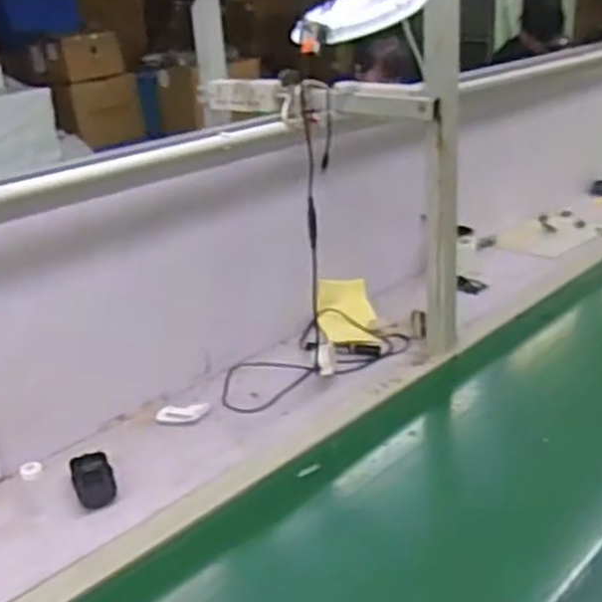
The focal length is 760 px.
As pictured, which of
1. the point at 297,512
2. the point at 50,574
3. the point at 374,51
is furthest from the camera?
the point at 374,51

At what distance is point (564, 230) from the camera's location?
186.5 centimetres

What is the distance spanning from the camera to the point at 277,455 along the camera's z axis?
1.04 m

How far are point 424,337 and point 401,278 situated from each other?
24.8cm

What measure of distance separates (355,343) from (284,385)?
0.17 m

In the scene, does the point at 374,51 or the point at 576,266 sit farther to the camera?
the point at 374,51

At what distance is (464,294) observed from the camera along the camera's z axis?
1.52m

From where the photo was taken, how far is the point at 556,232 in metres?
1.86

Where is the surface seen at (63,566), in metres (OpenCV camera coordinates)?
(-0.274, 0.306, 0.868)

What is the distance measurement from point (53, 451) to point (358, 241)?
2.367 feet

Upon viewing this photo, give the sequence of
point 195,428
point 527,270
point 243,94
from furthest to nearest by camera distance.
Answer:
point 527,270 > point 243,94 > point 195,428

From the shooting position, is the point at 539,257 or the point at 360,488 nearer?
the point at 360,488

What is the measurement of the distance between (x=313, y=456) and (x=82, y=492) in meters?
0.31

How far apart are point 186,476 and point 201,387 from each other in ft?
0.82

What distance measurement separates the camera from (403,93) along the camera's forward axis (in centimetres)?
122.7

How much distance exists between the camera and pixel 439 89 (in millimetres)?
1170

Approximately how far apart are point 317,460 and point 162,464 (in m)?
0.21

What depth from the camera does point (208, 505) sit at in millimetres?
948

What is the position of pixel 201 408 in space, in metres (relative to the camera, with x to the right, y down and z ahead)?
(-0.153, 0.165, 1.168)

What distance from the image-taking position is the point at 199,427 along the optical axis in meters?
1.12

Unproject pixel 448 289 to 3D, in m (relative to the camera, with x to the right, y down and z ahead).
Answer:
(0.243, -0.019, 1.264)

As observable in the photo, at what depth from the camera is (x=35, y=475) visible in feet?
3.37

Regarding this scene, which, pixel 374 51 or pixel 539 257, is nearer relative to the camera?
pixel 539 257
